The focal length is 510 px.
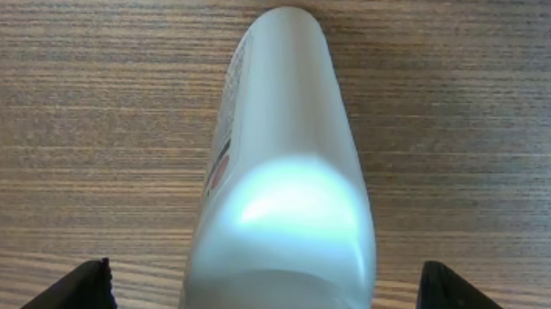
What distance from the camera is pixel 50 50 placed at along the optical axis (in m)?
0.17

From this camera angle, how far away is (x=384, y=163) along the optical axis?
183 millimetres

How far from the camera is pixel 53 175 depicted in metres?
0.19

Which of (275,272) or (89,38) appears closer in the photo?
(275,272)

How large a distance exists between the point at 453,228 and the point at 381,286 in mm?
40

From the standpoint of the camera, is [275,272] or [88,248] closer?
[275,272]

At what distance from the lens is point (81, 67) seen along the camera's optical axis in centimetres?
16.8

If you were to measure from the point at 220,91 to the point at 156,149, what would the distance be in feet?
0.11

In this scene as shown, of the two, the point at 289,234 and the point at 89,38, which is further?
the point at 89,38

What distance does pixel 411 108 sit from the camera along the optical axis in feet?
0.56

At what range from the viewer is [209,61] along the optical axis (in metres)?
0.17

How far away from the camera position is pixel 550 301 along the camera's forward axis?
21.7 centimetres

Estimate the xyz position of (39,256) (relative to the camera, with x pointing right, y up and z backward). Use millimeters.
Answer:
(-99, -43, -215)

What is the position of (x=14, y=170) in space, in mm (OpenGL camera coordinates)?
(-99, -6, -192)

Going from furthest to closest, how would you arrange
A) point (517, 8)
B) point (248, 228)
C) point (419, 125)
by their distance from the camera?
point (419, 125) > point (517, 8) > point (248, 228)

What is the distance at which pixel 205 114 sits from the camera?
176 mm

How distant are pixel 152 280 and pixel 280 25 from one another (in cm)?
13.1

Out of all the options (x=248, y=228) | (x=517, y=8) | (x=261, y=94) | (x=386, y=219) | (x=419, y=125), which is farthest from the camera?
(x=386, y=219)

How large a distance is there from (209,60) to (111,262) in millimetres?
102

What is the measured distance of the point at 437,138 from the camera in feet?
0.58

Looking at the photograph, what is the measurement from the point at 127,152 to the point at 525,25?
0.14 meters

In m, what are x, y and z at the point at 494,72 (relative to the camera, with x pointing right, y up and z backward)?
(0.071, 0.027, -0.163)
